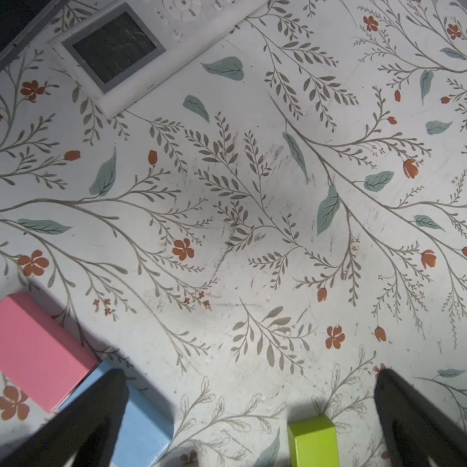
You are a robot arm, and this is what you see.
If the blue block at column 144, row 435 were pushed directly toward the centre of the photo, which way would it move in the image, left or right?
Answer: right
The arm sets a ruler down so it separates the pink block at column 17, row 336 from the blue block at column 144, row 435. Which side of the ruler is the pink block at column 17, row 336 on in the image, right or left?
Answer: left
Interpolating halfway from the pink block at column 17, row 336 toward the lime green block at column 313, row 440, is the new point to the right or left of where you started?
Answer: right
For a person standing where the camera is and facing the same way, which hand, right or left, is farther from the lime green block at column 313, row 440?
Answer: left
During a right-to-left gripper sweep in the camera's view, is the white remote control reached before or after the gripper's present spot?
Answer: after
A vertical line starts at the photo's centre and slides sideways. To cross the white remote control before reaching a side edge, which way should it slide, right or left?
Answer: left
